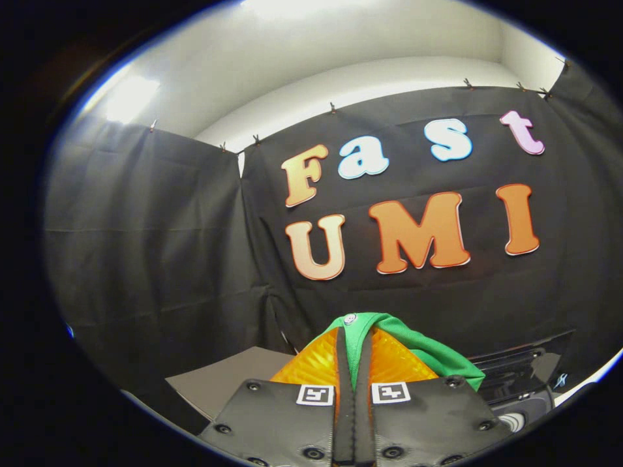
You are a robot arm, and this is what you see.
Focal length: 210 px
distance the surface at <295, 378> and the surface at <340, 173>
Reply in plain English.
Taking depth into account, the surface at <295, 378> and the surface at <340, 173> are 100 centimeters apart.
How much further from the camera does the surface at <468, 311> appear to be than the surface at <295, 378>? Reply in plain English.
Behind the surface at <295, 378>, at a greater camera distance, sits the surface at <468, 311>, by 54 centimeters.
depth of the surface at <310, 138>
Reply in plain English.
The surface at <310, 138> is at a depth of 111 centimeters.
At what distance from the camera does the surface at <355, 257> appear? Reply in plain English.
The camera sees the surface at <355, 257> at a depth of 91 centimeters.
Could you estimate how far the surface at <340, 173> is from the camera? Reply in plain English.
The distance between the lens and the surface at <340, 173> is 98 centimeters.
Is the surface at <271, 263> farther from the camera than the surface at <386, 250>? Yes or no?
Yes
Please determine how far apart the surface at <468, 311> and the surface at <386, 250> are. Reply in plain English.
The Euclidean distance from the surface at <468, 311> to the surface at <386, 250> measures 46 centimeters.
